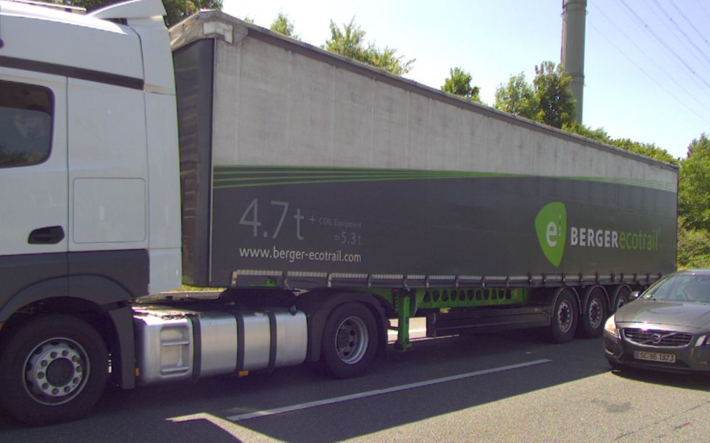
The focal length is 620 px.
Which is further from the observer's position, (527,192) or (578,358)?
(527,192)

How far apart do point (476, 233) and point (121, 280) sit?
19.0 ft

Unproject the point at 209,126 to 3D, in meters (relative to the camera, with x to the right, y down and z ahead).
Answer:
(-1.59, -0.99, 6.72)

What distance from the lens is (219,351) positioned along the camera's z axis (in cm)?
646

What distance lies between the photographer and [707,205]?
5385cm

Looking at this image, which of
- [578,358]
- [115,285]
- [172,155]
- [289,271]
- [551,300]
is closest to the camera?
[115,285]

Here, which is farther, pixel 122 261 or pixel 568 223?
pixel 568 223

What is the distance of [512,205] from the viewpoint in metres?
10.6

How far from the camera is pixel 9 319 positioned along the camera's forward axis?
502 cm

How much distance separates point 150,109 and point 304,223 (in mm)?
2158

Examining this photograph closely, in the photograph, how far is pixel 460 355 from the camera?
9.82 meters

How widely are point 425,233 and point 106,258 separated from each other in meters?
4.68

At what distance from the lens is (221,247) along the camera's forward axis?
6.52 meters

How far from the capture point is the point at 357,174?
26.1 feet

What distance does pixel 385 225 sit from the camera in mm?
8315

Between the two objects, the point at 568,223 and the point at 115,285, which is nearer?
the point at 115,285

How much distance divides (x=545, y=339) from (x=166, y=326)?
27.5 ft

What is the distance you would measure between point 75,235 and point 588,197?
394 inches

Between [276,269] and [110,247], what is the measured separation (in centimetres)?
192

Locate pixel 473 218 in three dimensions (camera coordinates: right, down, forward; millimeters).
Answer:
(1819, -37, 9781)

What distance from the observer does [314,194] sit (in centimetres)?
744

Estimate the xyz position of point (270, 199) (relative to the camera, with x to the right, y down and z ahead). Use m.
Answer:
(-0.96, -0.23, 6.95)

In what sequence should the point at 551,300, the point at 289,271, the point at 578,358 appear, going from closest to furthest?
the point at 289,271 → the point at 578,358 → the point at 551,300
